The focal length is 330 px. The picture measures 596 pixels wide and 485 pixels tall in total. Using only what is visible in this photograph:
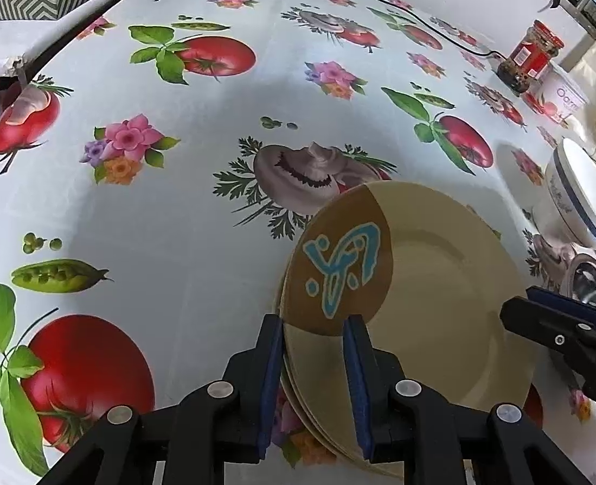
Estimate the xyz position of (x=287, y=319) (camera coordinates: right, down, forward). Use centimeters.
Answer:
(-0.4, 2.7, 11.6)

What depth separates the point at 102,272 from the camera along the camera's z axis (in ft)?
0.464

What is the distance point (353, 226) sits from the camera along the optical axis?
14.7cm

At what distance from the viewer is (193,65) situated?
227mm

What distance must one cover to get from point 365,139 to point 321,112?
0.126 ft

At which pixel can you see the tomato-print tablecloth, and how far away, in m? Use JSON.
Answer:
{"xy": [183, 180], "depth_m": 0.177}

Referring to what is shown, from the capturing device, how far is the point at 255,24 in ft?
0.928

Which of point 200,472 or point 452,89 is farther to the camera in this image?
point 452,89

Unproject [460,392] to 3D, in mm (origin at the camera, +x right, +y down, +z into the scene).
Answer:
(84, 79, 147)

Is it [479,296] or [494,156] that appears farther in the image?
[494,156]

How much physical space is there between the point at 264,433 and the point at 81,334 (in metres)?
0.107

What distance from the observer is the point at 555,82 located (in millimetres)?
410

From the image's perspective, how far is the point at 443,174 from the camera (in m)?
0.246

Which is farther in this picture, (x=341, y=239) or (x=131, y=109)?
(x=131, y=109)

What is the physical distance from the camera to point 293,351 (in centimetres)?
11.3

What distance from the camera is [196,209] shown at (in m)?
0.172

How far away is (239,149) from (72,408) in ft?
0.560

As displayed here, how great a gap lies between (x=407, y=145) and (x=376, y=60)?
13.1cm
